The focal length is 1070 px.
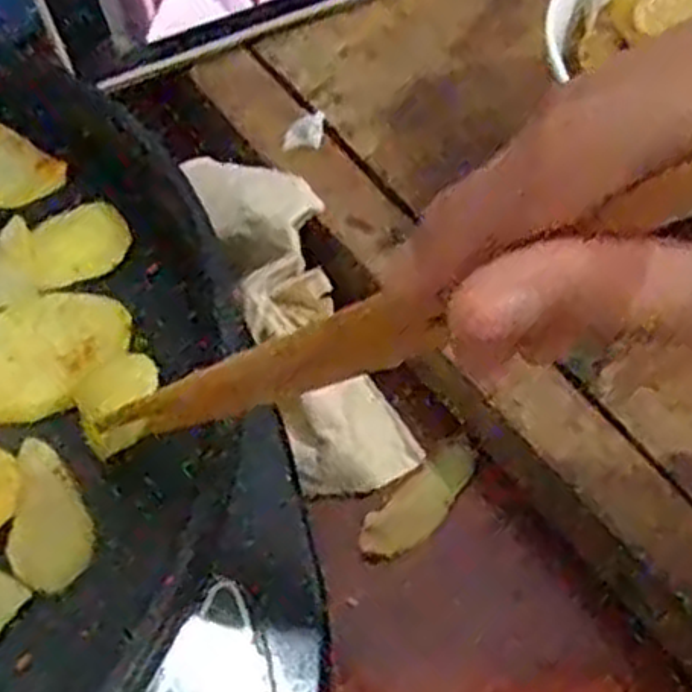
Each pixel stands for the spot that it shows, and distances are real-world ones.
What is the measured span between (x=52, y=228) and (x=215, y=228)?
0.054m

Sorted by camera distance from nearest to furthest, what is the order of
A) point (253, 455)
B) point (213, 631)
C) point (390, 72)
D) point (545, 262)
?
point (545, 262) < point (213, 631) < point (253, 455) < point (390, 72)

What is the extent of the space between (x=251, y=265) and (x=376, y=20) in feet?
0.456

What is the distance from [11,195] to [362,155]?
0.122 m

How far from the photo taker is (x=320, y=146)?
393 mm

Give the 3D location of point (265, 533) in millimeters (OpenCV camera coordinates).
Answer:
(-22, 51, 297)

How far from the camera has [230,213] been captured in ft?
1.180

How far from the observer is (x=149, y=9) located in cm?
39.8

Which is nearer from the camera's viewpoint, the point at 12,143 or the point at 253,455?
the point at 253,455

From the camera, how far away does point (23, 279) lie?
0.350m

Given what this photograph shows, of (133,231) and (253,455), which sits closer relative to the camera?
(253,455)

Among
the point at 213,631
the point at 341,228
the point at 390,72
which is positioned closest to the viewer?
the point at 213,631

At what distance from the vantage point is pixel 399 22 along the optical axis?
0.429 meters

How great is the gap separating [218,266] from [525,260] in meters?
0.202

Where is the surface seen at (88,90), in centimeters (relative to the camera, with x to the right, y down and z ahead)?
(-9.3, -9.3, 39.7)

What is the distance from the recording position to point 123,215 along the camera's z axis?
0.366 metres

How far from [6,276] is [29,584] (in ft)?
0.348

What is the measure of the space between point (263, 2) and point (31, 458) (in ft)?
0.666

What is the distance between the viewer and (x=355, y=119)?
401mm

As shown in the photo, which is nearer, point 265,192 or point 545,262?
point 545,262

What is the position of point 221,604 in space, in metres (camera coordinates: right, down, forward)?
(-0.031, 0.065, 0.275)

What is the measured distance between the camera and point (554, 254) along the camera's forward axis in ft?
0.525

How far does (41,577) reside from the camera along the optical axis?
0.963 feet
